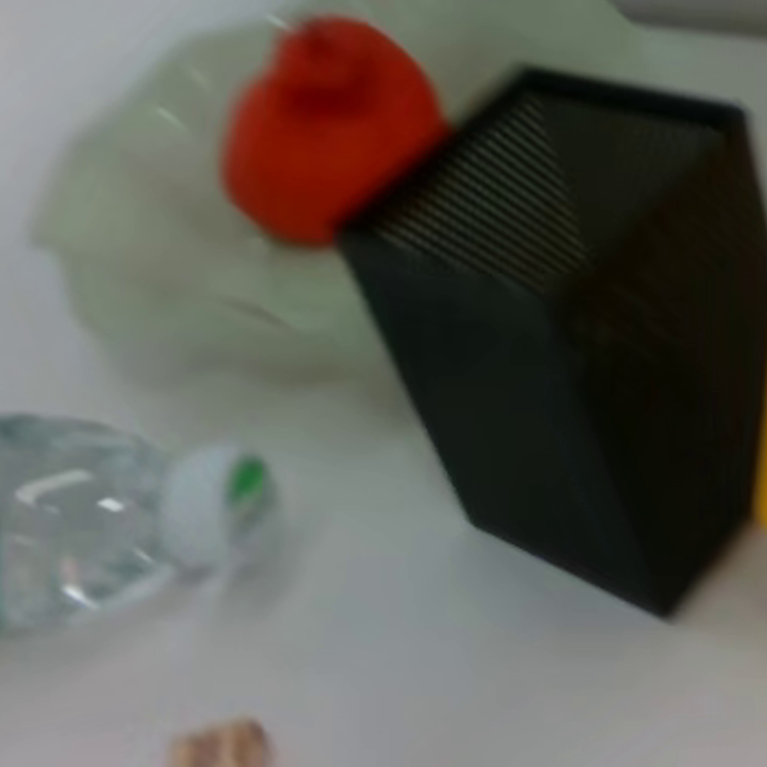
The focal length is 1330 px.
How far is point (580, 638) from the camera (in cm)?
33.4
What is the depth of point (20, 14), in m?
0.784
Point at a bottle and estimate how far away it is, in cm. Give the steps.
Pixel: (3, 523)
Edge pixels: (58, 419), (58, 624)
Size in the image = 624 - 419 = 205 px
True size: about 5.7 cm
Distance = focal length * true size / size in the image = 1330 * 5.7 / 205 = 37.0 cm
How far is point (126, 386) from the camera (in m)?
0.471
